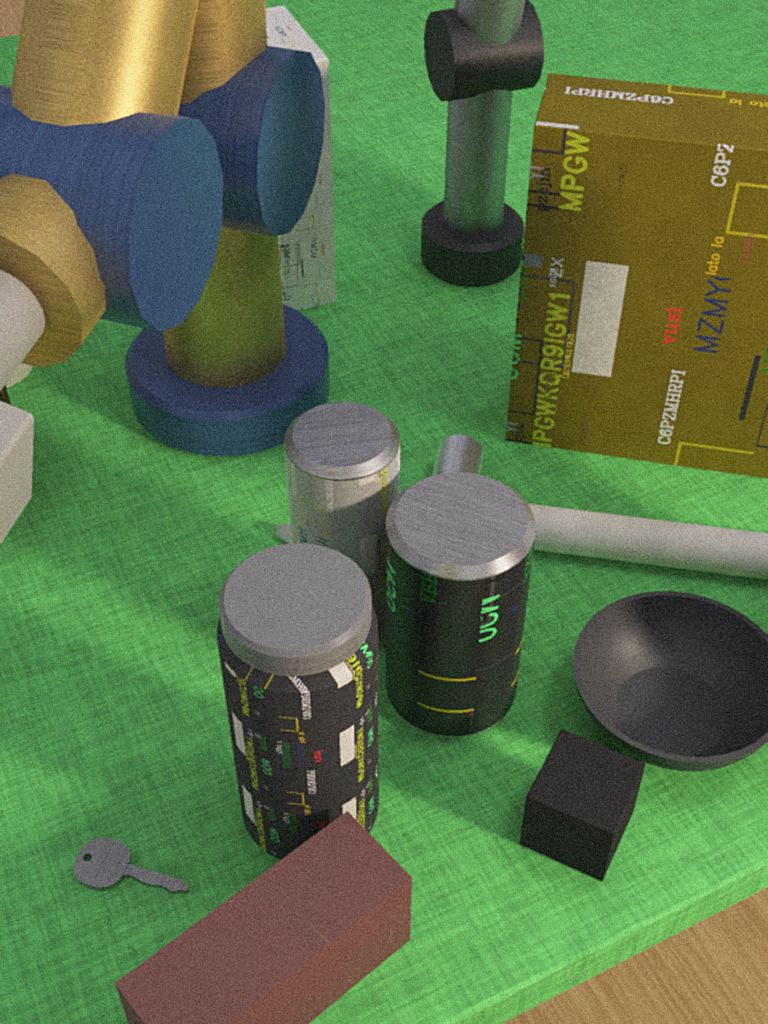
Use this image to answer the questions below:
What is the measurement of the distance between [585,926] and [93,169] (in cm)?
38.6

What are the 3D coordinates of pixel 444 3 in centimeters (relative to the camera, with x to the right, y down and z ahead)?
(5.9, -49.7, 123.0)

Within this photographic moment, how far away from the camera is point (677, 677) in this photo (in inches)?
25.08

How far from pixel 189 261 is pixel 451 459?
0.204 metres

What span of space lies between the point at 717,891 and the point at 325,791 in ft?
0.608

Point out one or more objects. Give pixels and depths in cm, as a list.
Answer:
- bowl [675, 680]: 63.6 cm
- block [581, 804]: 54.2 cm

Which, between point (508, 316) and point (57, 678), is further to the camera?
point (508, 316)

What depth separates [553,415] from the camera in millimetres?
748

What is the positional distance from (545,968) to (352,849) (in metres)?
0.100

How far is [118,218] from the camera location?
52.6 centimetres

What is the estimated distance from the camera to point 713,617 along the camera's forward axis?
634 millimetres

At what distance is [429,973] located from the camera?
0.530 meters

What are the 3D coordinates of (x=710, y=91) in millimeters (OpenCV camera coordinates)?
(168, -217, 650)

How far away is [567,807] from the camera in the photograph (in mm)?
541

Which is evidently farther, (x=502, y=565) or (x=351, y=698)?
(x=502, y=565)

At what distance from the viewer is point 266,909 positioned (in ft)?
1.621

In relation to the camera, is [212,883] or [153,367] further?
[153,367]

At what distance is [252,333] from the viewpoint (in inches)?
28.81
